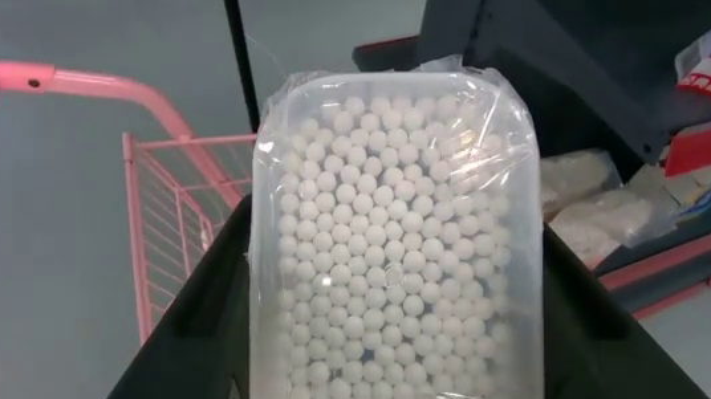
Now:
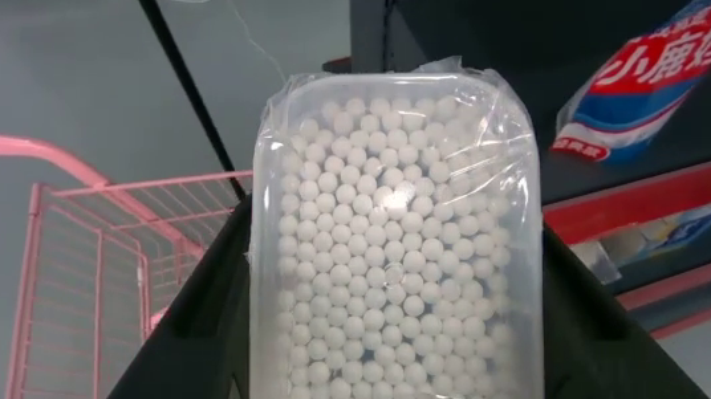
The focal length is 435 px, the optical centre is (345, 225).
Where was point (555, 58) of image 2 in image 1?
[652, 16]
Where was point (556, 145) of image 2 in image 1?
[682, 82]
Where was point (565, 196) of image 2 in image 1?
[703, 123]
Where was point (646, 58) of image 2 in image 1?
out of view
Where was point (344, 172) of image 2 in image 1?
moved
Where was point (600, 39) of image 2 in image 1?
[685, 2]
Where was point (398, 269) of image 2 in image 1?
moved
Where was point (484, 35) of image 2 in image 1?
out of view
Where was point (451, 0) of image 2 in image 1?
out of view
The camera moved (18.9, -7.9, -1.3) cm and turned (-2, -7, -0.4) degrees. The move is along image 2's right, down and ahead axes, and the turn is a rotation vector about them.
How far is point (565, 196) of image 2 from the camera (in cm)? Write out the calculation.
Match in image 1: (703, 123)
Lens distortion: too large to triangulate
Depth by eye ≈ 35.2 cm
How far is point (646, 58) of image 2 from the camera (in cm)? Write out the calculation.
Match in image 1: out of view, so can't triangulate
Depth by eye ≈ 28.6 cm
